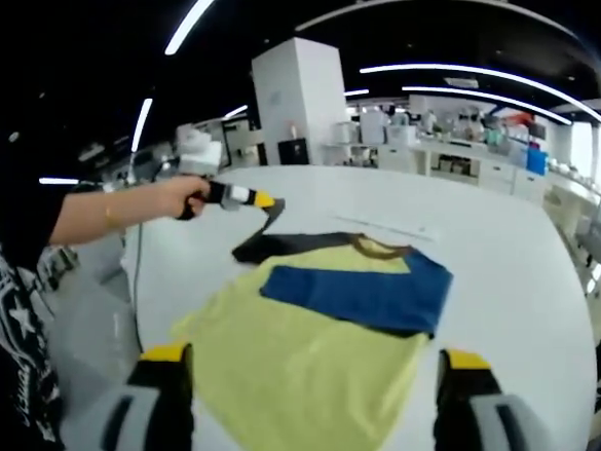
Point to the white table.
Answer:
(508, 292)

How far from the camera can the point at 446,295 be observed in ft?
0.904

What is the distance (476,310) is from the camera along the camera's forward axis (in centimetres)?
23.3

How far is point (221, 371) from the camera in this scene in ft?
0.751

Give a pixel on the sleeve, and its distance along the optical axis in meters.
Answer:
[271,242], 0.533 meters

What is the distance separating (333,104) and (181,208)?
10.459 ft

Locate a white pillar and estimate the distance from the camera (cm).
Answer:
[297,97], 250.5 cm

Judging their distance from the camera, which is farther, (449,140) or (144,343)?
(449,140)

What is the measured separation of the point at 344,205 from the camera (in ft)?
2.234

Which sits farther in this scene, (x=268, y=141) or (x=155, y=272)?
(x=268, y=141)

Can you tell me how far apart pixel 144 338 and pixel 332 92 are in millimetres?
3400

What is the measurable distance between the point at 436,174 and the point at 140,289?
4.734 metres

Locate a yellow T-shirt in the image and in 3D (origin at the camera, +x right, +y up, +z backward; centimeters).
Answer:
(302, 359), at (0.1, -16.8, -23.6)

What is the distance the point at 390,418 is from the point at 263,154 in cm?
361.6

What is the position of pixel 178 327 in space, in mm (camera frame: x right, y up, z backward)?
(-223, -174, -311)

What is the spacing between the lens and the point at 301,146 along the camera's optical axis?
269.4cm

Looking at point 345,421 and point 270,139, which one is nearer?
point 345,421

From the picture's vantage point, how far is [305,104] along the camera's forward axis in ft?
8.241

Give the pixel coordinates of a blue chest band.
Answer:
(359, 297)

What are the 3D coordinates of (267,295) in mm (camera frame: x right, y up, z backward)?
(-58, -120, -358)

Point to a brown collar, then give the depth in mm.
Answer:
(381, 252), 413 mm

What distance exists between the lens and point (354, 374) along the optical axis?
0.664 feet

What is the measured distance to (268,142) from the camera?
3.109 m
